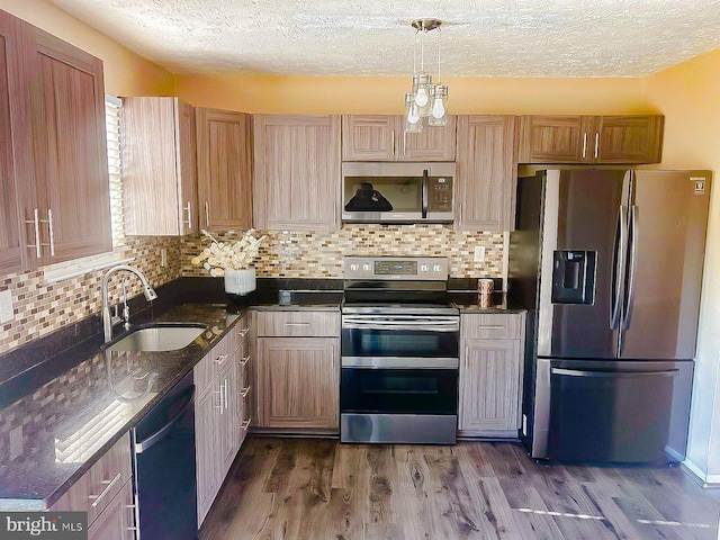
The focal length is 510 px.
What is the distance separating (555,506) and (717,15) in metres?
2.46

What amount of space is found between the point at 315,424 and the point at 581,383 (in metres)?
1.66

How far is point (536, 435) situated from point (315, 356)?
4.71 ft

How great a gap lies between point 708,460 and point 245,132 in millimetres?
3358

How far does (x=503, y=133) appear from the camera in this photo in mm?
3346

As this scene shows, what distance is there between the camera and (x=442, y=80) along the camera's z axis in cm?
359

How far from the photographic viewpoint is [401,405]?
3299 millimetres

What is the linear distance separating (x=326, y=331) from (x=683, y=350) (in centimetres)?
211

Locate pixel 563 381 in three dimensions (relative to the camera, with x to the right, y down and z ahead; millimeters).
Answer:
(1205, 664, 3057)

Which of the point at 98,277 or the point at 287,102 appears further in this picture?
the point at 287,102

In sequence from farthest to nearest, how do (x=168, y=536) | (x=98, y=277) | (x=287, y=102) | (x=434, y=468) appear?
(x=287, y=102), (x=434, y=468), (x=98, y=277), (x=168, y=536)

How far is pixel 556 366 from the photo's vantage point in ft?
10.0

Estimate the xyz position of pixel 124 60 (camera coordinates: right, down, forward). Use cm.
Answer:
(-131, -117, 287)

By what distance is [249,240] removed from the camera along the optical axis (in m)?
3.38

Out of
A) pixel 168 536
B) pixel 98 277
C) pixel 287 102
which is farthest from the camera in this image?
pixel 287 102

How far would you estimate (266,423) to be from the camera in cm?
337

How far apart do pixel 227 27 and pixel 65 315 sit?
1.55 meters

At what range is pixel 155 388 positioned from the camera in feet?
6.09

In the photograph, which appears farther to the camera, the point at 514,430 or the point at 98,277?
the point at 514,430

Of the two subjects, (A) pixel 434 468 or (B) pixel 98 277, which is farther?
(A) pixel 434 468

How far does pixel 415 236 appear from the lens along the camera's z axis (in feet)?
12.2

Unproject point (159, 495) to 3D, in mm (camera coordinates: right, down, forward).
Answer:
(-736, 826, 1887)

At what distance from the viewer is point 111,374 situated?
79.0 inches
